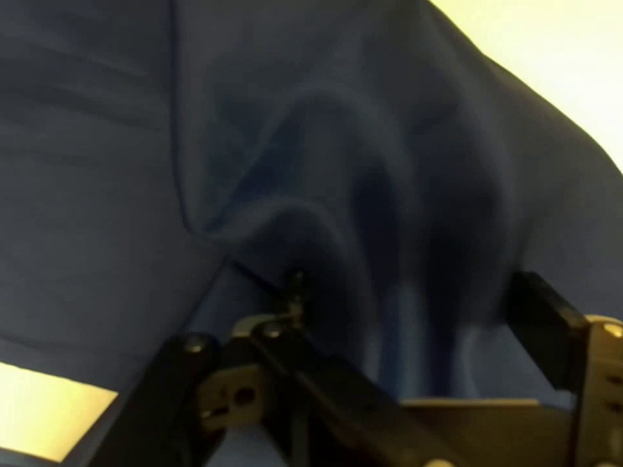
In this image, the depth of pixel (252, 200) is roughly 167 mm.
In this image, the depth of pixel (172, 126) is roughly 171 mm.
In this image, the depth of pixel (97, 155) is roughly 184 mm.
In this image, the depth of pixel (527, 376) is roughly 161 mm.
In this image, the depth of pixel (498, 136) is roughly 150 mm.
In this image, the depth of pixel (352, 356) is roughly 164 mm.
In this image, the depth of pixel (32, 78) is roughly 172 mm.
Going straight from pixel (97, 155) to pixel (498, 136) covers 145 mm.
